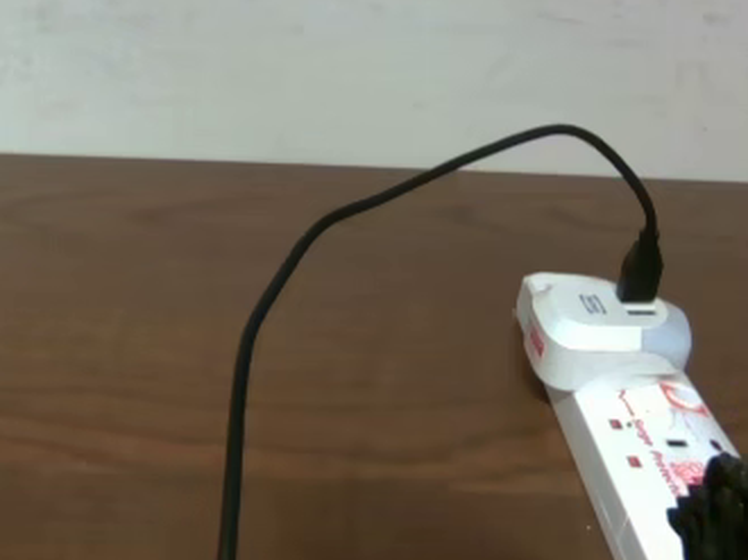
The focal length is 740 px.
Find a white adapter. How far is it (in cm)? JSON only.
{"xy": [608, 348], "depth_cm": 32.6}
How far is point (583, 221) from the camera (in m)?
0.55
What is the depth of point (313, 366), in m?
0.39
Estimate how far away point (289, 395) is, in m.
0.37
